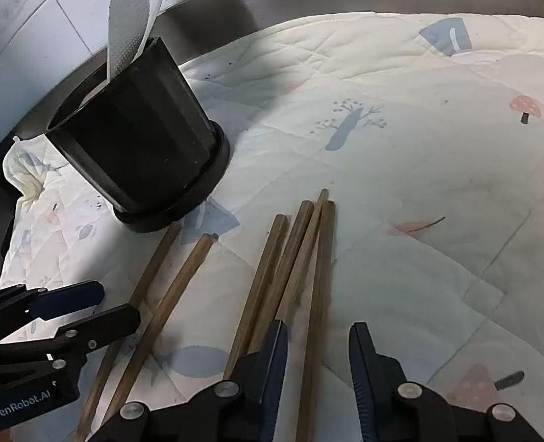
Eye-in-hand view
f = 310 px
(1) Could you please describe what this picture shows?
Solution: A black robotic gripper is positioned over several thin brown sticks lying on a patterned white cloth, with a black cylindrical container nearby.
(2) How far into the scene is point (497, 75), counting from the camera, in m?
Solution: ~0.187 m
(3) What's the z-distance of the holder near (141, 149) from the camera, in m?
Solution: ~0.182 m
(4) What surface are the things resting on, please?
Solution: They are on a white quilted cloth with a printed pattern.
